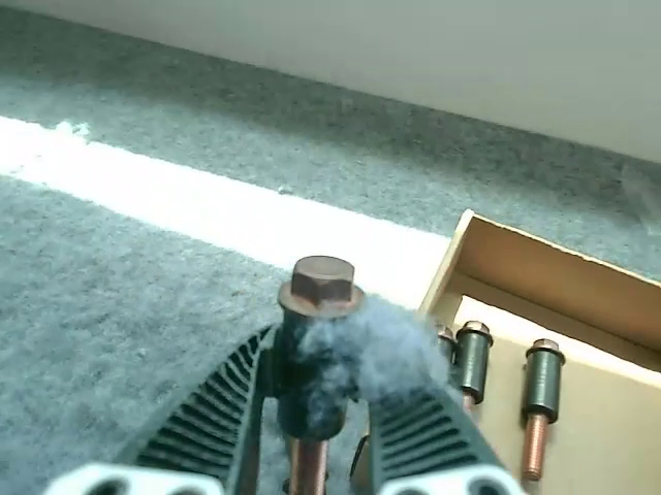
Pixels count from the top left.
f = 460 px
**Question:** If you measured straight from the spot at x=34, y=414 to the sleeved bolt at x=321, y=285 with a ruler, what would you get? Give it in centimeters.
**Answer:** 19.7

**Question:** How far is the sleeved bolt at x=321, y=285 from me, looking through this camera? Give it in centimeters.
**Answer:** 10.2

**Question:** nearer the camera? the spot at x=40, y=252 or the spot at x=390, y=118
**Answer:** spot at x=40, y=252

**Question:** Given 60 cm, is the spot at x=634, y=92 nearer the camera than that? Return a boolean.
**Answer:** true

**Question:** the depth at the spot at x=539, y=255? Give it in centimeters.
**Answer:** 27.7

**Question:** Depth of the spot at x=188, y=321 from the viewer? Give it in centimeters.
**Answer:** 26.5

